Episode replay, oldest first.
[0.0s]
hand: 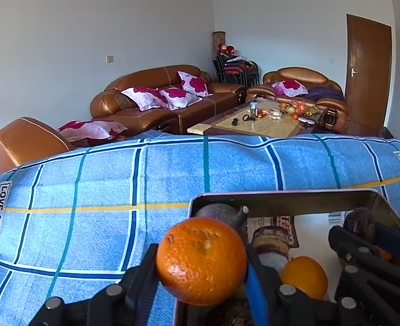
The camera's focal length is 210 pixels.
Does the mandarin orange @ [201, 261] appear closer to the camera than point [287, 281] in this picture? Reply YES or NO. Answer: YES.
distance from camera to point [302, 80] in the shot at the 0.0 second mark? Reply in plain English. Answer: I'd say 3.1 metres.
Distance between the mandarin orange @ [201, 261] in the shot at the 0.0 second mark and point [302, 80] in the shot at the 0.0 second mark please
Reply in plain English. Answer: Approximately 3.8 metres.
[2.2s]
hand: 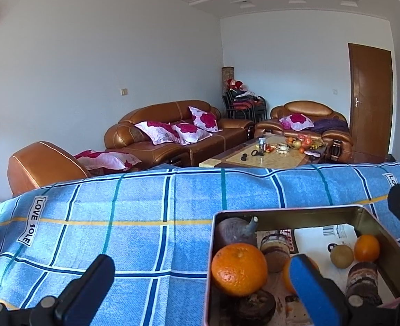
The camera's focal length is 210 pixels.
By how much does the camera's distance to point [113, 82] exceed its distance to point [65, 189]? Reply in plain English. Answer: My estimate is 2.1 metres.
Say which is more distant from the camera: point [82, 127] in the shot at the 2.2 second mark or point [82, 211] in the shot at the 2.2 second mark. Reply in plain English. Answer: Point [82, 127] in the shot at the 2.2 second mark is farther.
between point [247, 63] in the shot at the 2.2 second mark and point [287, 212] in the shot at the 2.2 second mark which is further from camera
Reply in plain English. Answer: My answer is point [247, 63] in the shot at the 2.2 second mark.
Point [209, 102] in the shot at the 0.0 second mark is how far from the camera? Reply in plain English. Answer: About 2.6 metres from the camera.
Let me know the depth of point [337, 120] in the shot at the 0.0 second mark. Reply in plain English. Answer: Roughly 2.5 metres from the viewpoint.
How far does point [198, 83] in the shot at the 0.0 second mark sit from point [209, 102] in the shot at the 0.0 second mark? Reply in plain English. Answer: approx 0.6 metres
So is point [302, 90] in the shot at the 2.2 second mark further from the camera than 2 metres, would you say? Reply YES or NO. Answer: YES.
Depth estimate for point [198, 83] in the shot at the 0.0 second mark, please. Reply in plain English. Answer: 2.9 metres, roughly.
